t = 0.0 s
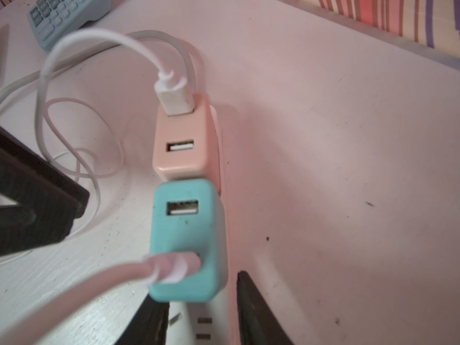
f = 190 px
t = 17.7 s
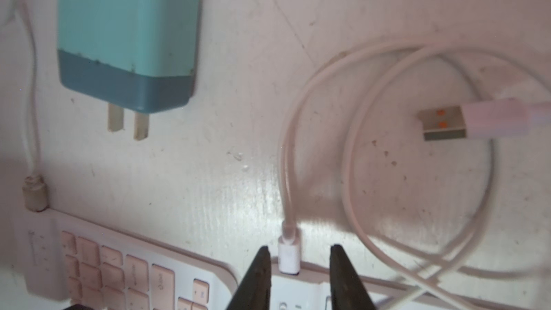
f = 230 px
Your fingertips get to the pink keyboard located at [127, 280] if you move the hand four inches to the left, two inches down and one inch forward.
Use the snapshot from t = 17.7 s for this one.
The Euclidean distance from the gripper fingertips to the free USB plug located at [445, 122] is three inches.
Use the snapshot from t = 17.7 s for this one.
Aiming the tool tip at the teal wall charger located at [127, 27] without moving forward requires two inches to the left and three inches up.
